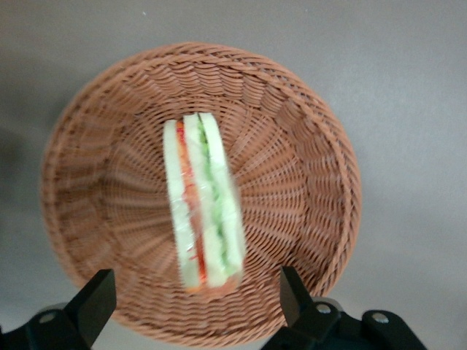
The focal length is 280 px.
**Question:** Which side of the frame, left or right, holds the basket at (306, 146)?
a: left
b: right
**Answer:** b

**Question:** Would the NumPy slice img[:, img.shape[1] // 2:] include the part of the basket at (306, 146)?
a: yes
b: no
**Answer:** a

